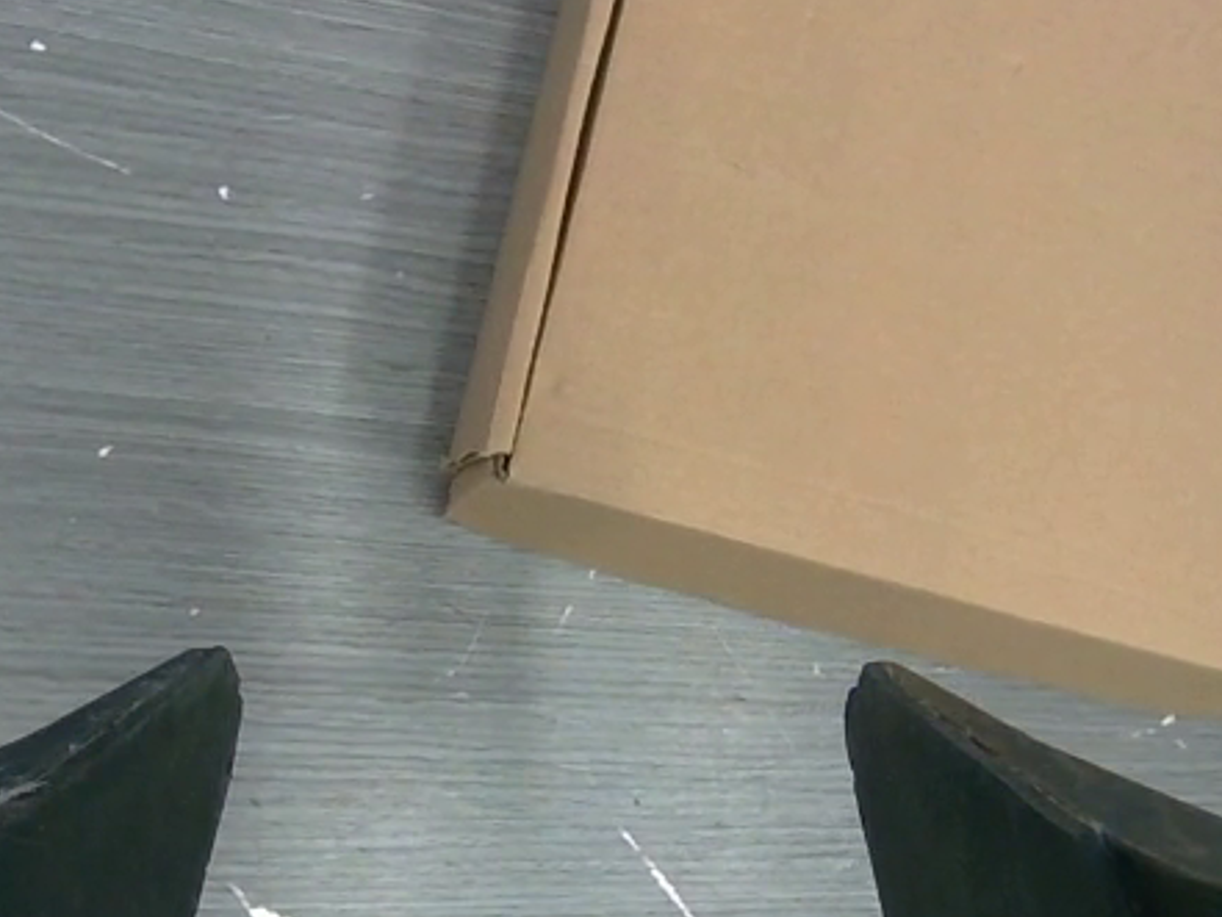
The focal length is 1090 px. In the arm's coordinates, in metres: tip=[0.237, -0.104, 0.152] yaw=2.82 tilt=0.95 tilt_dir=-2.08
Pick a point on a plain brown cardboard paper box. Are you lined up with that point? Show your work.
Plain brown cardboard paper box: pixel (962, 289)
Spot straight below the gripper: (397, 626)
Offset right in the picture ≈ 0.125 m
Offset up in the picture ≈ 0.084 m
Picture right, in the arm's axes = (cos(yaw), sin(yaw)) = (cos(2.82), sin(2.82)) = (-0.949, 0.316)
Picture up, in the arm's axes = (-sin(yaw), cos(yaw)) = (-0.316, -0.949)
Move = offset right · picture right + offset up · picture up = 0.125 · (-0.949, 0.316) + 0.084 · (-0.316, -0.949) = (-0.145, -0.040) m
Target = tip + move = (0.237, -0.104) + (-0.145, -0.040) = (0.092, -0.144) m
Length of the move = √((-0.145)² + (-0.040)²) = 0.150 m
Lined up (within 0.02 m)? 0.150 ≥ 0.02, so no
